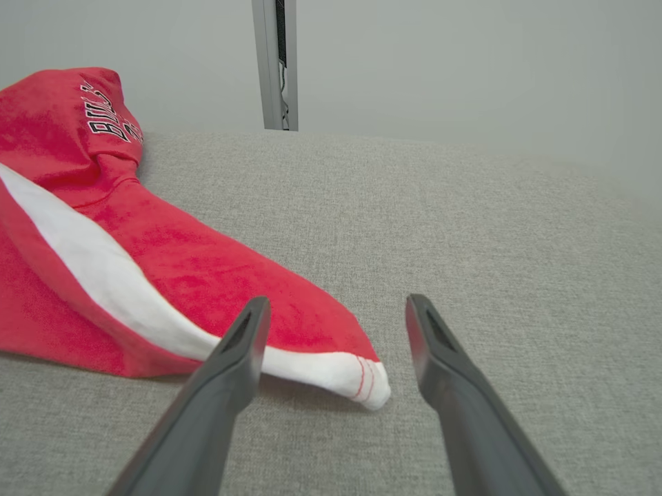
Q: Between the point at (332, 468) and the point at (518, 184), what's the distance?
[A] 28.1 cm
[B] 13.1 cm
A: A
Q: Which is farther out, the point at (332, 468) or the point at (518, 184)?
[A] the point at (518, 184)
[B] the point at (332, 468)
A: A
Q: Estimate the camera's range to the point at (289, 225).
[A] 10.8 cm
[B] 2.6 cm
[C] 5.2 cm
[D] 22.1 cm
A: D
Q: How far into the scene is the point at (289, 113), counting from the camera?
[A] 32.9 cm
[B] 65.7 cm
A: B
